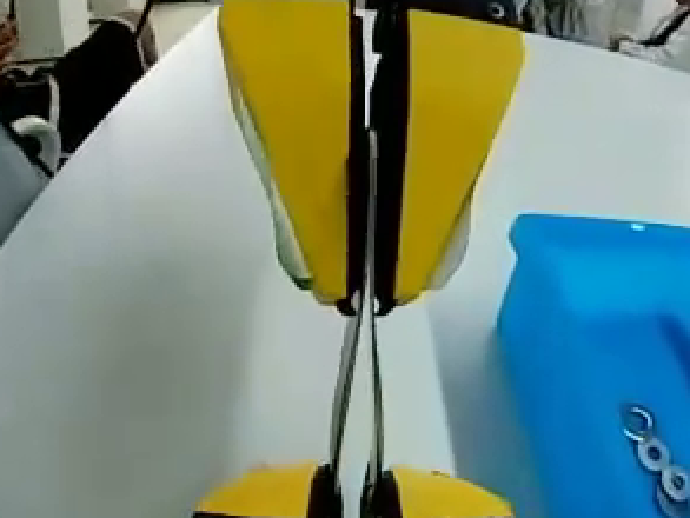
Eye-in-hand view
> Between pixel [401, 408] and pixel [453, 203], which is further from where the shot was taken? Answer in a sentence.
It would be pixel [401, 408].
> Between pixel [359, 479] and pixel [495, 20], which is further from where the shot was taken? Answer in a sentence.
It would be pixel [359, 479].
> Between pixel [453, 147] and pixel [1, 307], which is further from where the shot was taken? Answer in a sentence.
It would be pixel [1, 307].
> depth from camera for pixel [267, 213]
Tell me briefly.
0.265 m or so.
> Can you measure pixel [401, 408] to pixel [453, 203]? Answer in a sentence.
It's about 0.122 m.
